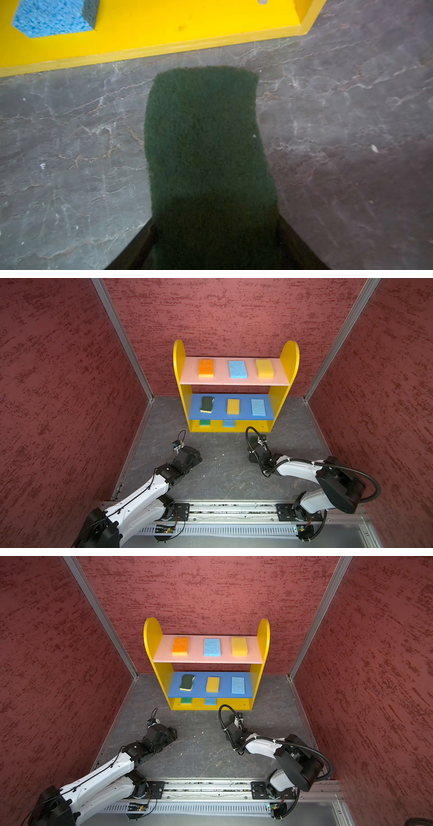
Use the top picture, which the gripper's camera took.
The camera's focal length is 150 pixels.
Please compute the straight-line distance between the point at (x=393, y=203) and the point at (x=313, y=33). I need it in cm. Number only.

15.6

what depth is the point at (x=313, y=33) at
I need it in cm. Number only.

15.8

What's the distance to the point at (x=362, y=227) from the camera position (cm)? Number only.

11.1

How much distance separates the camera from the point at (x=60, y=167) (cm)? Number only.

14.1

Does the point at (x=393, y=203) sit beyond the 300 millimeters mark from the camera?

no

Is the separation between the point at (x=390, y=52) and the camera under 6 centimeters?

no

